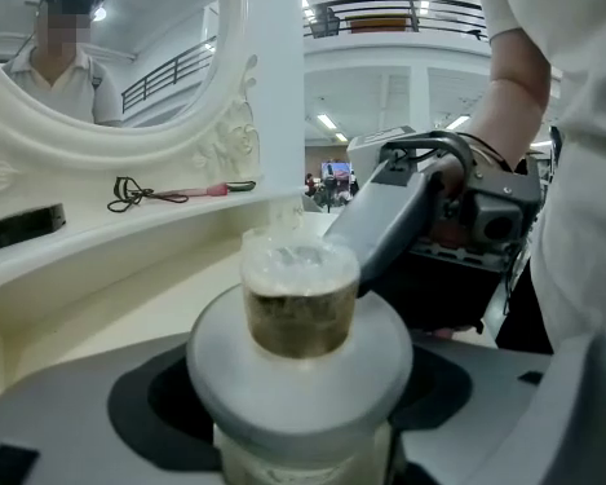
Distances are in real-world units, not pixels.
spatial distance the spot at (275,107) to the spot at (246,228): 41.3 cm
depth to the spot at (284,333): 6.8 cm
range the spot at (224,122) to the spot at (282,149): 31.7 cm
estimated depth of the spot at (224,122): 30.7 cm
depth separation the spot at (282,149) to the spot at (446,76): 121.6 cm
the spot at (178,225) distance from viewpoint: 25.2 cm
depth to the spot at (275,107): 50.7 cm
